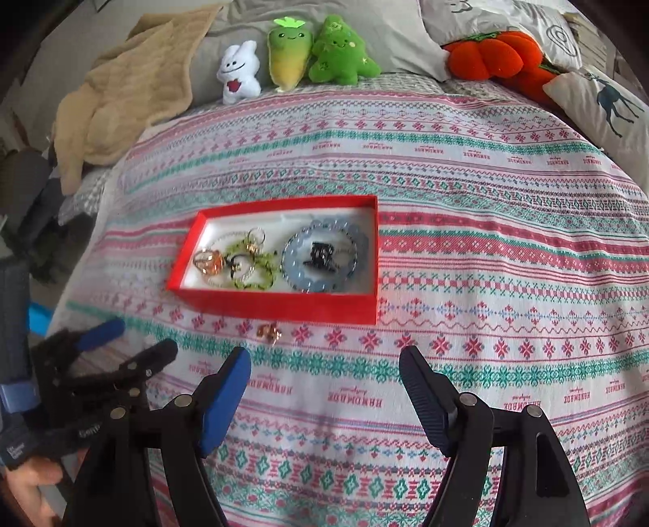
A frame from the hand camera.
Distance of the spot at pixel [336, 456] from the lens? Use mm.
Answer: 154
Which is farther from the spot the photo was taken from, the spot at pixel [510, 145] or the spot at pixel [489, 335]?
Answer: spot at pixel [510, 145]
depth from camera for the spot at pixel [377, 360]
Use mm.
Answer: 186
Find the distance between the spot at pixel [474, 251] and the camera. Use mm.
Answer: 205
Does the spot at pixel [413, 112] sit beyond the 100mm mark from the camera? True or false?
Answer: true
